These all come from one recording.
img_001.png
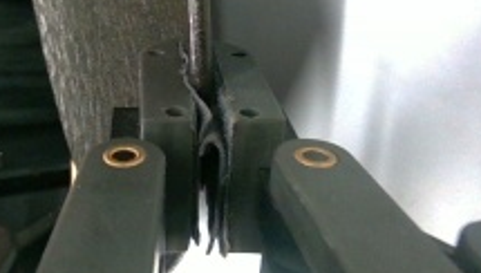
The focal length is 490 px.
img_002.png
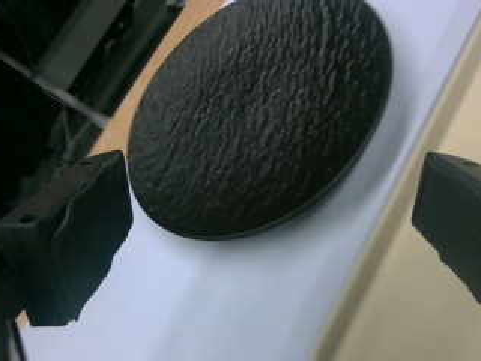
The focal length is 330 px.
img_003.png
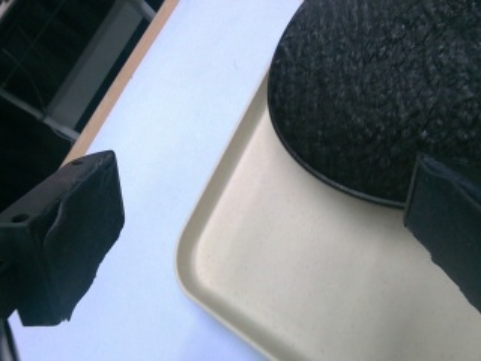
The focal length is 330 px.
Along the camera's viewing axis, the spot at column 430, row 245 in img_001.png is 0.066m out.
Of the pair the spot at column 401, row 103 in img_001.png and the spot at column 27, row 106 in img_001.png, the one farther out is the spot at column 27, row 106 in img_001.png.
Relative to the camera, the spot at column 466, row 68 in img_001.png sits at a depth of 0.105m.
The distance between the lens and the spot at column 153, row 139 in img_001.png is 0.089m.
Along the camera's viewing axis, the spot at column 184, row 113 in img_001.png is 0.093m out.
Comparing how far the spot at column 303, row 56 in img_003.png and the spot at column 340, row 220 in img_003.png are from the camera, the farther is the spot at column 303, row 56 in img_003.png.
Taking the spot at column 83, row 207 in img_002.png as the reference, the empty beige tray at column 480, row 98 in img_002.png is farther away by 0.099m.
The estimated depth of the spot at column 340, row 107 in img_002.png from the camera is 0.198m.
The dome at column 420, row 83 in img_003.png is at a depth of 0.165m.
